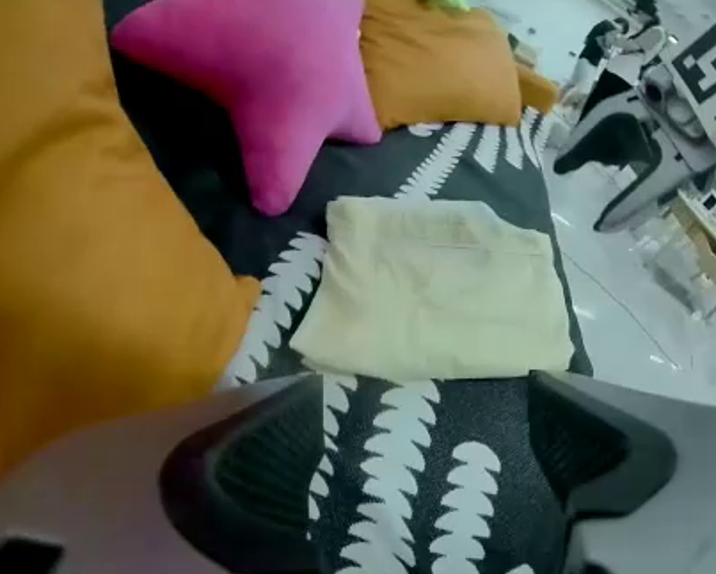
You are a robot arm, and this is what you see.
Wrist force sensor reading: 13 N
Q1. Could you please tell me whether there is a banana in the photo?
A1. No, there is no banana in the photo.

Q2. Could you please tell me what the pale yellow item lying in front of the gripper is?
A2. It is a folded piece of cloth or clothing.

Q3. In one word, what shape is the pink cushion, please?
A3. Star

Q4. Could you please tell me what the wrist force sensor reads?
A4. 13 N

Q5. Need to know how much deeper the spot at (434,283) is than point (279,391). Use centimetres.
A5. 17.7 centimeters

